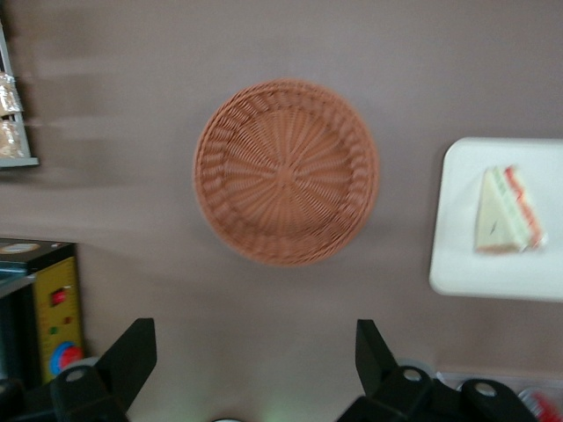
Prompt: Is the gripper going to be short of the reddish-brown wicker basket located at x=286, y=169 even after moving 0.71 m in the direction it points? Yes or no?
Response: no

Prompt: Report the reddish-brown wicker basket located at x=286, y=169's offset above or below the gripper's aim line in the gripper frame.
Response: up: 0.060 m

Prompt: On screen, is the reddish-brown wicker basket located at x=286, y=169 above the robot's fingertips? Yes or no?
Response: yes

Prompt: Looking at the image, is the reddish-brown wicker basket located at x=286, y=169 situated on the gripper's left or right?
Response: right

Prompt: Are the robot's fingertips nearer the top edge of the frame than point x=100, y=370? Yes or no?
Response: yes

